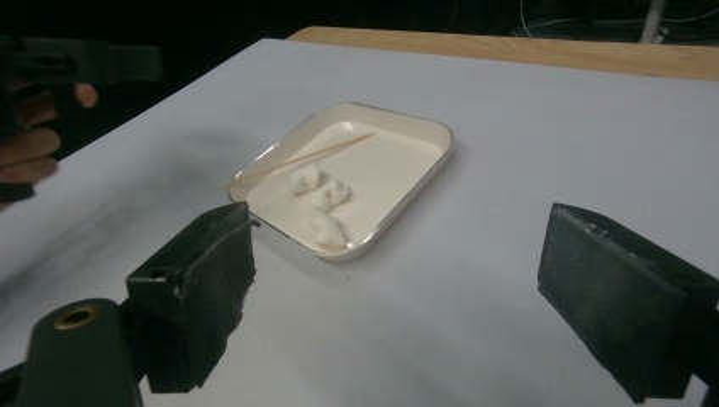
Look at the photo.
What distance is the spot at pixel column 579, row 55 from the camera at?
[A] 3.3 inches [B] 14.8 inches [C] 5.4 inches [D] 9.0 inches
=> B
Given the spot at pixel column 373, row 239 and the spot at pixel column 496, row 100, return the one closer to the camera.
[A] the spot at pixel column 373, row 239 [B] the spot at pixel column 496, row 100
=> A
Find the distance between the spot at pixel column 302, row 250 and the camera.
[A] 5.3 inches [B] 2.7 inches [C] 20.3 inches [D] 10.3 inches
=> D
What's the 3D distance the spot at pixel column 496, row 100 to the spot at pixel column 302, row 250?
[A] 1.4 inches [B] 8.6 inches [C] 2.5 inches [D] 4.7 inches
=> B
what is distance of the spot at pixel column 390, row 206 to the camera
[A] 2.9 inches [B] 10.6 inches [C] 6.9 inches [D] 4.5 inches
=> B
